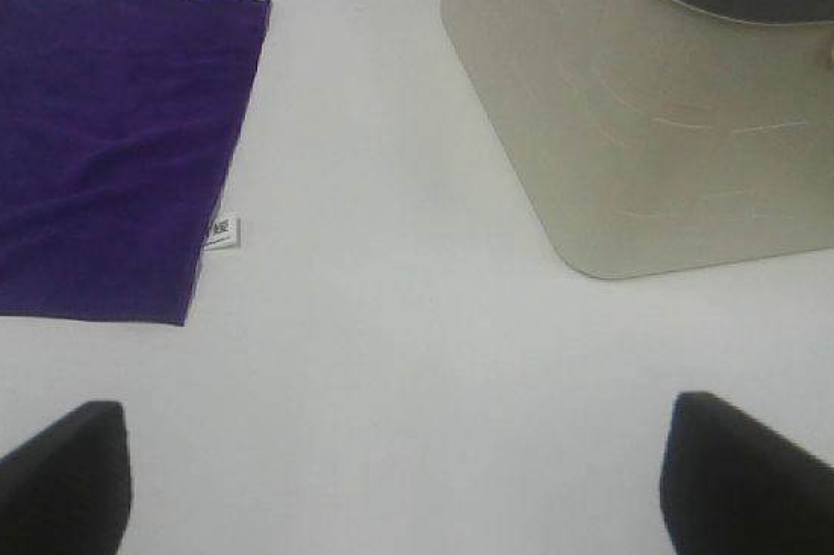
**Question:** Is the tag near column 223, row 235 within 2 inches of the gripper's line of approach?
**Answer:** No.

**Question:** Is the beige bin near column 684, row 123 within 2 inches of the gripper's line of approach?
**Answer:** No.

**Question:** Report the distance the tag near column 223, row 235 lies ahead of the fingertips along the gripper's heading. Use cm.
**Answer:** 33.5

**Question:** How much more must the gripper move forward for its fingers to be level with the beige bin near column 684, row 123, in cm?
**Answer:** 24.7

